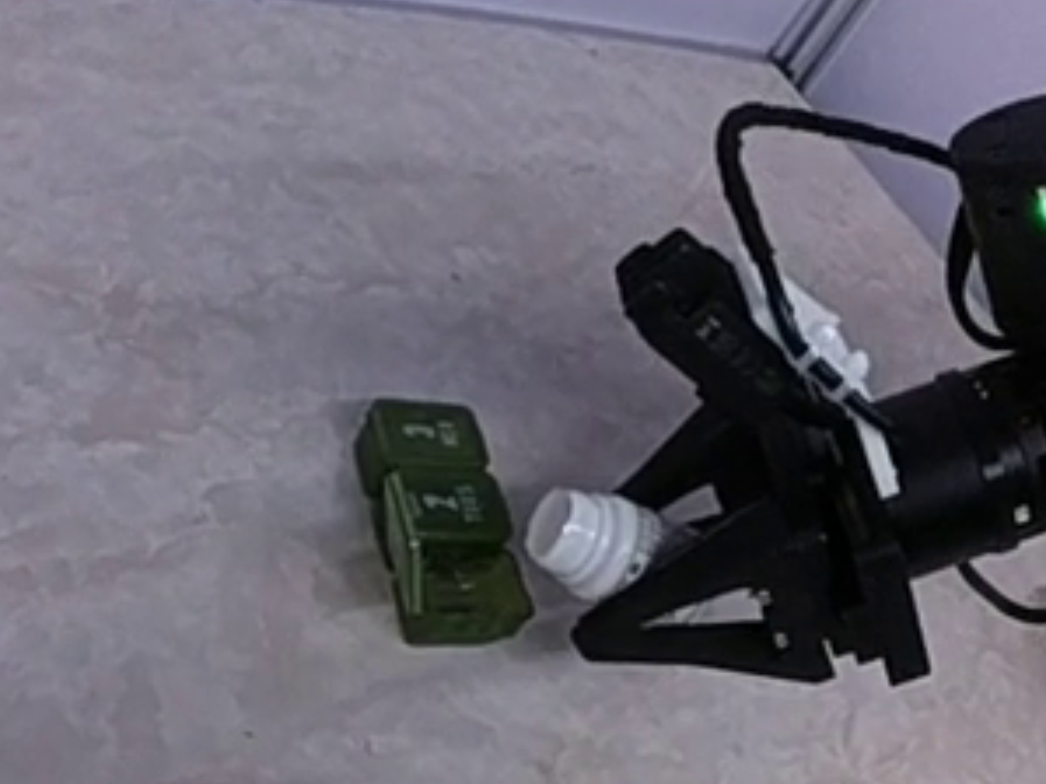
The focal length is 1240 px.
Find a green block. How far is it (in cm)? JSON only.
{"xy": [404, 432], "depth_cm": 41.6}
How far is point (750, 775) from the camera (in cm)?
42.2
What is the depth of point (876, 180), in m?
0.909
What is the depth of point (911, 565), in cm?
35.8
